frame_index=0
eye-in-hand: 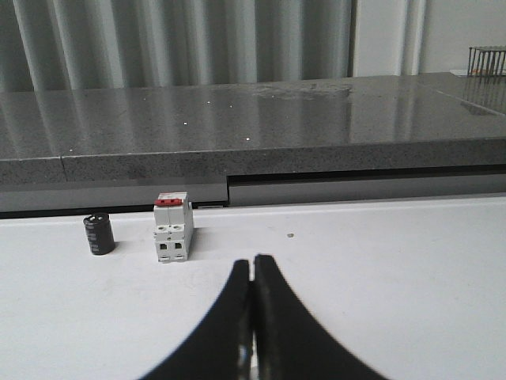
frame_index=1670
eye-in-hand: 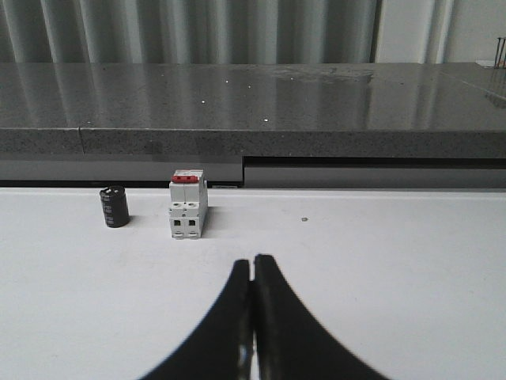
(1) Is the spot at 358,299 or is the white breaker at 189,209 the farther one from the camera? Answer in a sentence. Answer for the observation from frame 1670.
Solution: The white breaker at 189,209 is further.
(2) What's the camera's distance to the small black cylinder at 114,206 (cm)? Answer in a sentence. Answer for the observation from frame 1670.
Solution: I'd say 48.2 cm.
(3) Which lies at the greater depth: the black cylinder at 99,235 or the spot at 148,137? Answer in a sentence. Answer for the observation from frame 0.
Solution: The spot at 148,137 is farther.
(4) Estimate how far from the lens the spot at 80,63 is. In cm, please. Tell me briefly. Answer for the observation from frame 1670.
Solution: Maybe 111.2 cm.
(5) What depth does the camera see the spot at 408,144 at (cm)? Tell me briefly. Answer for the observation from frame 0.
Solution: 54.3 cm from the camera.
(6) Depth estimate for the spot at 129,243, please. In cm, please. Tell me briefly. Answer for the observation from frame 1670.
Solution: Close to 46.7 cm.
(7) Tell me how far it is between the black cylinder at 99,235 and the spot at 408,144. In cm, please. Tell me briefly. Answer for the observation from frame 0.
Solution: About 42.5 cm.
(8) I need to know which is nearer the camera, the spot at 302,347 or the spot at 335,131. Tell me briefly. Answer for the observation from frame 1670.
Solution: Closer: the spot at 302,347
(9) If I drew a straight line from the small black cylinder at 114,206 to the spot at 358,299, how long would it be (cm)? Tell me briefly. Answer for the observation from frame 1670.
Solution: About 30.2 cm.
